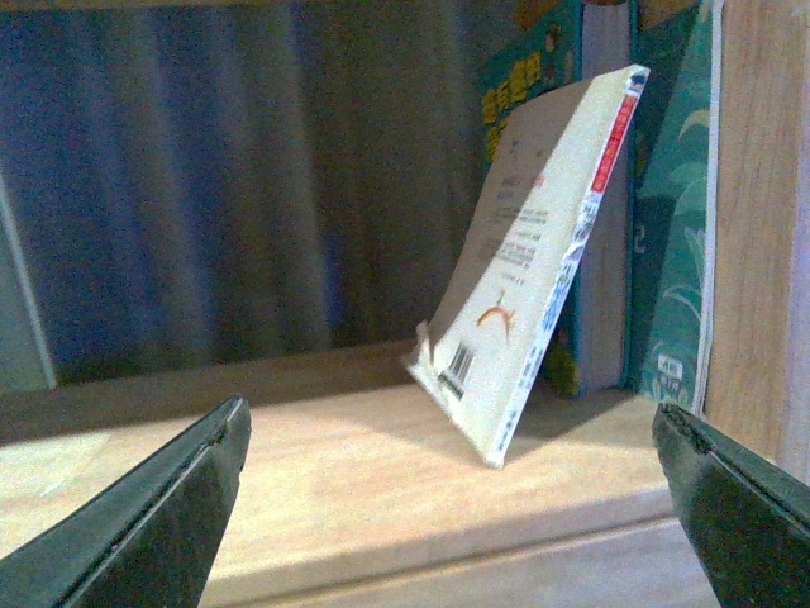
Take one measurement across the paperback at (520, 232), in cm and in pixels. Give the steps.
Real size: about 20.4 cm
Edge pixels: (450, 418), (578, 82)
Apparent size = sqrt((578 - 450)^2 + (418 - 82)^2) = 360 px
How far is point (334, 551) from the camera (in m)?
0.21
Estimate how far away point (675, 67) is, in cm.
26.8
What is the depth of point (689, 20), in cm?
25.4
